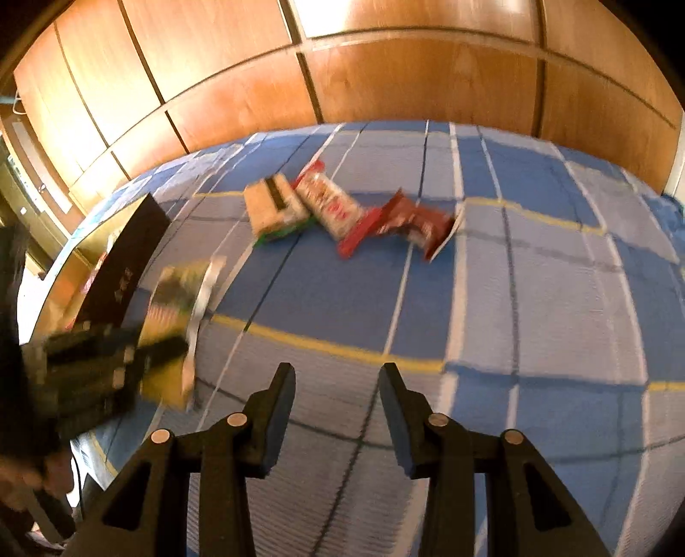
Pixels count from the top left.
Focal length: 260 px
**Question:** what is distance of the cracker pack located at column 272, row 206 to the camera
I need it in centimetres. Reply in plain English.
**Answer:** The z-distance from the camera to the cracker pack located at column 272, row 206 is 22.5 centimetres.

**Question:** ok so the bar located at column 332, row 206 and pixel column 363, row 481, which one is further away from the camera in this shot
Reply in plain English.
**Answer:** Comparing the bar located at column 332, row 206 with pixel column 363, row 481, the object at greater depth is the bar located at column 332, row 206.

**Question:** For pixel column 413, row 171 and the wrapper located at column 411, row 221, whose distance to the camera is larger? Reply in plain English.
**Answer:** Ranking pixel column 413, row 171 and the wrapper located at column 411, row 221 by depth, the farther comes out as pixel column 413, row 171.

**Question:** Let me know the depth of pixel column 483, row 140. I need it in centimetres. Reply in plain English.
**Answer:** The camera is separated from pixel column 483, row 140 by 26.6 centimetres.

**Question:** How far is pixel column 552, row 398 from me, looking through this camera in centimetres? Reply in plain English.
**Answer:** Judging by eye, pixel column 552, row 398 is 10.4 centimetres from the camera.

